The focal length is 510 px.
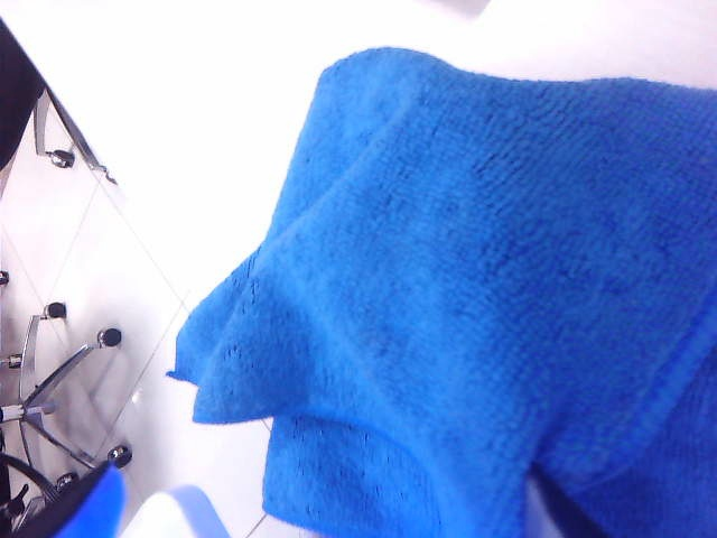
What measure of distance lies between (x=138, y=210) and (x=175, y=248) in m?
0.046

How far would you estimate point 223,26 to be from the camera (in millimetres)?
282

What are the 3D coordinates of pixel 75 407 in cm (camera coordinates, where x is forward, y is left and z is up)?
(178.9, 101.1, -48.9)

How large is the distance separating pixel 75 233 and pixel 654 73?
6.394 ft

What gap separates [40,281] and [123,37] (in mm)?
1933

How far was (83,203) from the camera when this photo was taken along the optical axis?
1739 millimetres

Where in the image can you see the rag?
(471,280)

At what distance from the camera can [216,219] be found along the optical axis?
0.941ft

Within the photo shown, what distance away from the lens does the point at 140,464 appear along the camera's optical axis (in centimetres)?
156.4

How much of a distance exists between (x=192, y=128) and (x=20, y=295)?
2.172 m

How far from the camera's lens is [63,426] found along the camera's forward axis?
1.844m

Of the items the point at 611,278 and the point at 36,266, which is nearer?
the point at 611,278

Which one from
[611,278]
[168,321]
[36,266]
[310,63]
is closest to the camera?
[611,278]

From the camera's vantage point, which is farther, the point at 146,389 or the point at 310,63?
the point at 146,389

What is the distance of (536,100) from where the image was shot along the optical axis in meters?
0.148

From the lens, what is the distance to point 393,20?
0.717 feet

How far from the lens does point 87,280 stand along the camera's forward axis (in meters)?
1.732

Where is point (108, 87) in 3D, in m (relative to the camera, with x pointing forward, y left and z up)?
(0.350, 0.175, 0.122)
